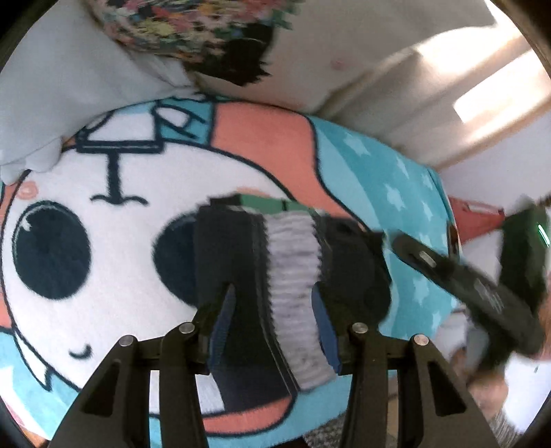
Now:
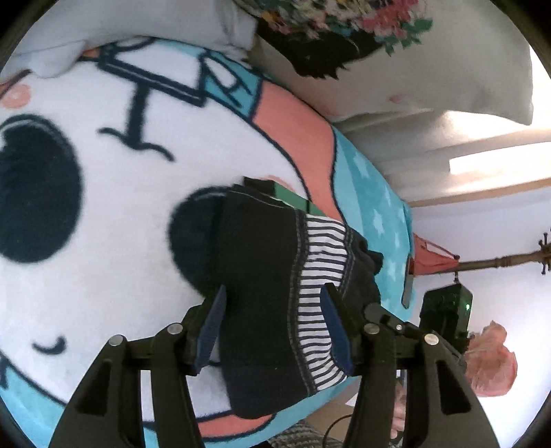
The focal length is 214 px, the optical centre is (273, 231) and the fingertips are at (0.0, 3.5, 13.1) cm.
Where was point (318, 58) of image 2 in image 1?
[239, 66]
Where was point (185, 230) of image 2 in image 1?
[167, 255]
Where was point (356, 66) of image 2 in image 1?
[273, 55]
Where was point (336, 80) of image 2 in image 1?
[271, 76]
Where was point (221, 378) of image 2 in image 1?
[214, 378]
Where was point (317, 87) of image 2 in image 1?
[263, 88]
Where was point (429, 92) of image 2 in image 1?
[364, 42]
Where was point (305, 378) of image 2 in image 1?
[285, 377]
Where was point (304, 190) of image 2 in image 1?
[280, 190]
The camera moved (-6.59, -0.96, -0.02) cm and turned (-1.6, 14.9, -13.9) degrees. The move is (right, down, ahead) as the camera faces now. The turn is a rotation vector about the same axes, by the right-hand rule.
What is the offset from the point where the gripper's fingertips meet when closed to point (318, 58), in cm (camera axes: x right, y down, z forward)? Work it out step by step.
Match in image 1: (239, 66)
Lens distortion: too large to triangulate
Depth ≈ 13.1 cm
Right of the camera ≈ 3.8 cm
Down from the camera ≈ -14.5 cm
From the fingertips = (right, down, depth) − fingertips = (3.8, -14.5, 13.1) − (0.0, 3.5, 13.1) = (3.8, -18.0, 0.0) cm
Between the fingers? no
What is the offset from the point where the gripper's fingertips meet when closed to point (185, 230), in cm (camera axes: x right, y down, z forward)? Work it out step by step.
Match in image 1: (167, 255)
Lens distortion: too large to triangulate
Depth ≈ 12.6 cm
Right of the camera ≈ -5.5 cm
Down from the camera ≈ -0.1 cm
From the fingertips = (right, down, depth) − fingertips = (-5.5, -0.1, 12.6) − (0.0, 3.5, 13.1) = (-5.5, -3.6, -0.5) cm
Between the fingers? no
